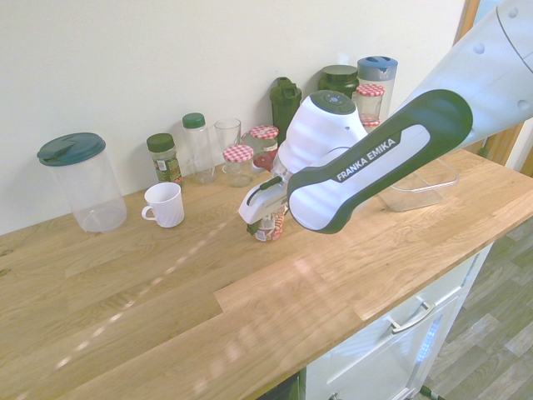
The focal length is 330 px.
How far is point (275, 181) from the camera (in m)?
0.57
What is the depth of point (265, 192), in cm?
57.2
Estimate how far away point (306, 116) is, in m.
0.48
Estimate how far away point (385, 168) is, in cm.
36.2
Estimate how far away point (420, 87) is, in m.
0.34
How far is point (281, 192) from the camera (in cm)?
58.9
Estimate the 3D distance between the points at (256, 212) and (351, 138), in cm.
20.8
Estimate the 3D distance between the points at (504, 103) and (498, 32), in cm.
6.2
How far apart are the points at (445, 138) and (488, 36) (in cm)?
9.5
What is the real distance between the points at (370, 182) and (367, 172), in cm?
1.2
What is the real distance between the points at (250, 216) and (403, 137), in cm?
31.9
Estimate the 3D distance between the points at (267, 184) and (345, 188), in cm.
18.9
